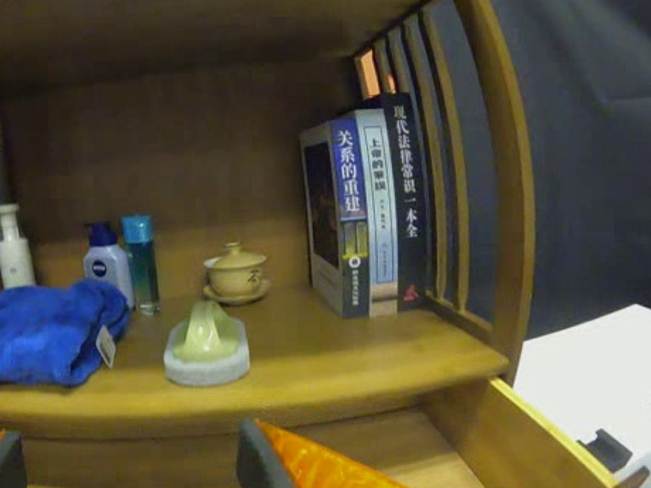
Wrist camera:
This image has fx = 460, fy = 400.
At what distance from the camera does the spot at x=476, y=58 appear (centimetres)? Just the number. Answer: 38.2
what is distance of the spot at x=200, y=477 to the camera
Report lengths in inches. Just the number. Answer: 15.2
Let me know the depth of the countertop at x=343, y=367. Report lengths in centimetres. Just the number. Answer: 41.5
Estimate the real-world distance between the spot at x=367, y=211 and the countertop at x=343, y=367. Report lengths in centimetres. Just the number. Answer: 20.5
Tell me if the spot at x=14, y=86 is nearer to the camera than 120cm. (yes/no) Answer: yes
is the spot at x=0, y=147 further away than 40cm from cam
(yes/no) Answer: yes
